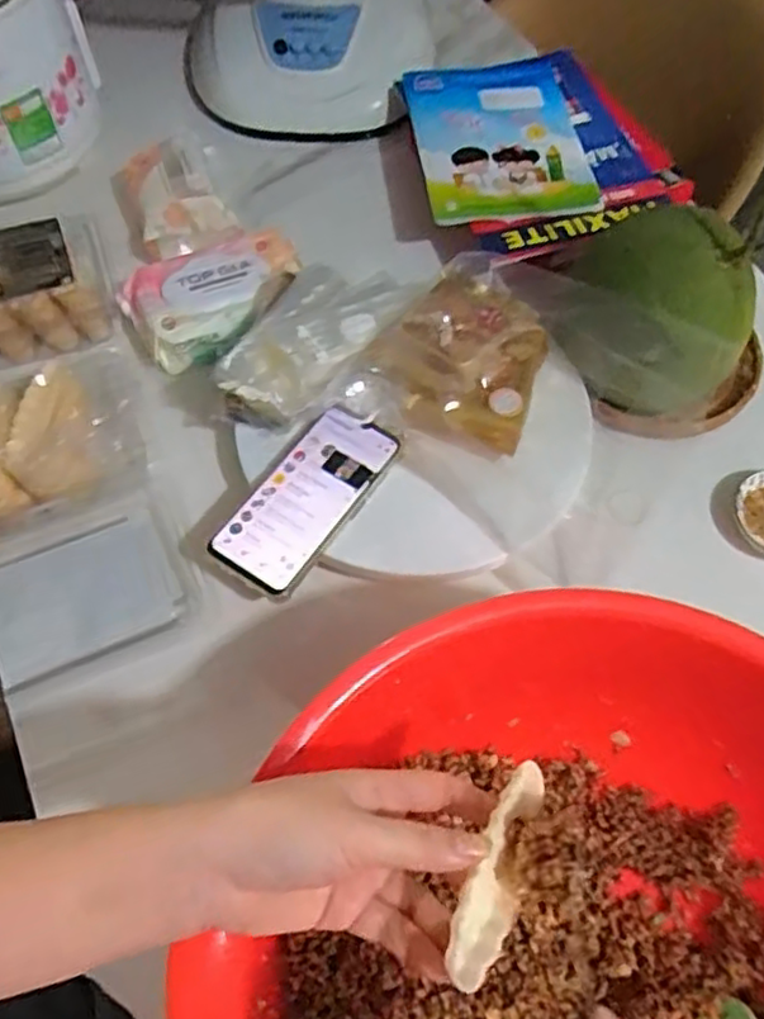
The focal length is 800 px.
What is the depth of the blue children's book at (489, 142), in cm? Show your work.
Edge pixels: (403, 76), (600, 208)
True size ≈ 25.6 cm
Apparent size = sqrt((600 - 403)^2 + (208 - 76)^2) = 237 px
Depth = focal length * true size / apparent size = 800 * 25.6 / 237 = 86.4 cm
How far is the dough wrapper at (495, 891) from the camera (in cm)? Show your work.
Edge pixels: (536, 762), (459, 991)
True size ≈ 10.9 cm
Apparent size = sqrt((536 - 459)^2 + (991 - 762)^2) = 242 px
Depth = focal length * true size / apparent size = 800 * 10.9 / 242 = 36.0 cm
